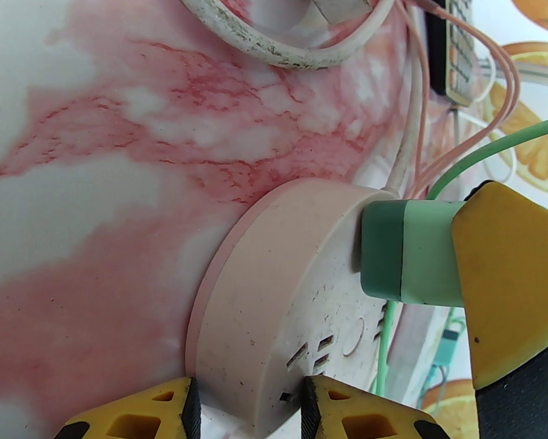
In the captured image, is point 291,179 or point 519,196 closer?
point 519,196

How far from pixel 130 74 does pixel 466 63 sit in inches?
12.23

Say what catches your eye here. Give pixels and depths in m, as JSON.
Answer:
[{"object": "pink marbled table", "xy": [133, 158], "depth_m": 0.070}, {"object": "green block-shaped plastic plug", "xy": [402, 253], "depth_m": 0.089}, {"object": "round pale-pink plastic socket", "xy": [278, 284], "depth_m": 0.080}]

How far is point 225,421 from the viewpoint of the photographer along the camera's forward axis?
0.282 ft

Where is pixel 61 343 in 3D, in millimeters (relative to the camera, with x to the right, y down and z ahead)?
(-46, 28, 62)

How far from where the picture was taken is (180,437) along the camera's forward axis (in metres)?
0.061

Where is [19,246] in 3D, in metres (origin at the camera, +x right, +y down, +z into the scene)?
(-0.049, 0.005, 0.053)

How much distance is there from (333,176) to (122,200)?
8.6 centimetres

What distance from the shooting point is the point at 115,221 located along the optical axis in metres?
0.070

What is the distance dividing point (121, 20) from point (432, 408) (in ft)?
2.993

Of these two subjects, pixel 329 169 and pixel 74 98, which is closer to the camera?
pixel 74 98

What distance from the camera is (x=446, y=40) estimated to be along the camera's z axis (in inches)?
8.08

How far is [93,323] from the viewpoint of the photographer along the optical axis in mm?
69

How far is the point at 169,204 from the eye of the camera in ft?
0.263

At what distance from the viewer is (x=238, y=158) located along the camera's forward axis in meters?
0.095

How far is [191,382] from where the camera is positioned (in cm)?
8.2

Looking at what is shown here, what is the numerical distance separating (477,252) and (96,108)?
0.275 feet
